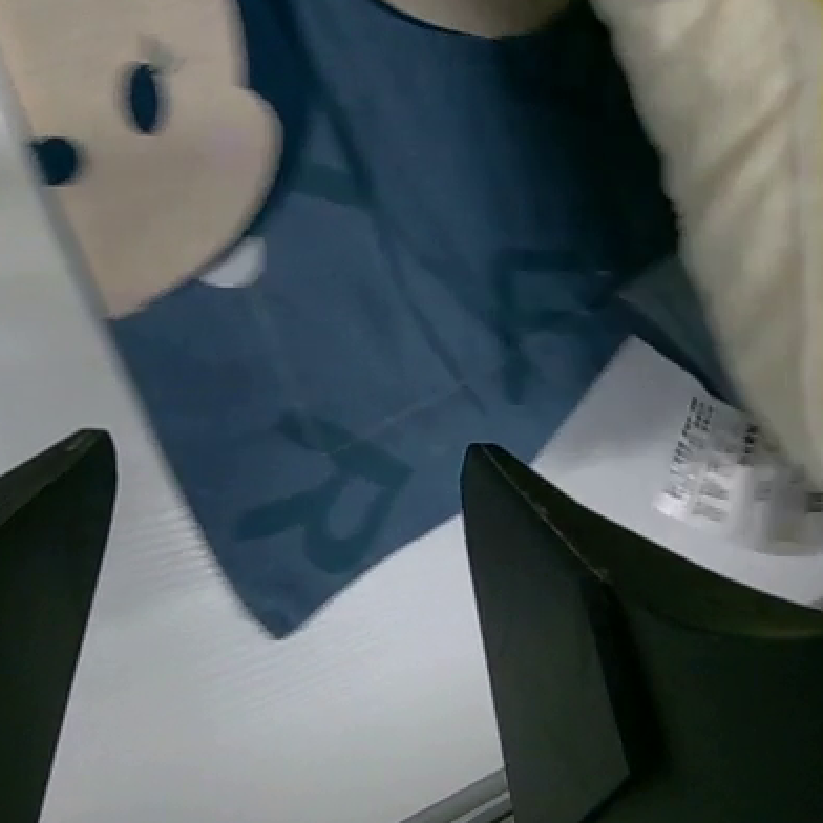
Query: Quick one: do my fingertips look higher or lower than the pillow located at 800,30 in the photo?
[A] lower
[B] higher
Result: [A] lower
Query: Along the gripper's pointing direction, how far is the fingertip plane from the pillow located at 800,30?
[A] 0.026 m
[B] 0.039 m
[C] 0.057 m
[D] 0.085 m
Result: [D] 0.085 m
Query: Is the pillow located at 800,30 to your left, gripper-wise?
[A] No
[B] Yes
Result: [A] No
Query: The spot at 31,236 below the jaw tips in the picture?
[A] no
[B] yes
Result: [A] no
